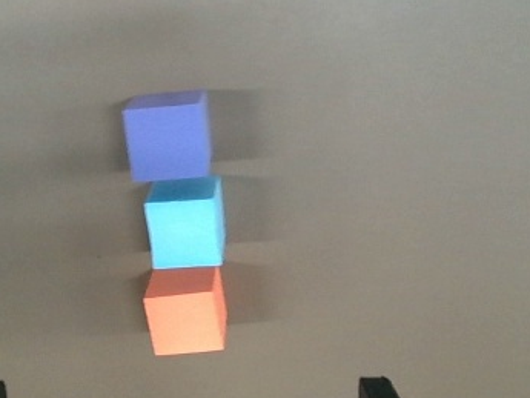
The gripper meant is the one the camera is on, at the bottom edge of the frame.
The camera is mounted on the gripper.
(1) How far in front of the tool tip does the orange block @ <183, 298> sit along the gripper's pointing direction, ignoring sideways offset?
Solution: 34.7 centimetres
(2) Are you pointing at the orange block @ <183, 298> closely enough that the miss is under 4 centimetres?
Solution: no
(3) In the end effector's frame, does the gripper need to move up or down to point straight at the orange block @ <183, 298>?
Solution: down
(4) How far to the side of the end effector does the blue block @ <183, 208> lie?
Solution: left 1.9 centimetres
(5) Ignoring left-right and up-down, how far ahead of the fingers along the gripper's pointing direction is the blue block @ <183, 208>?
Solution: 33.0 centimetres
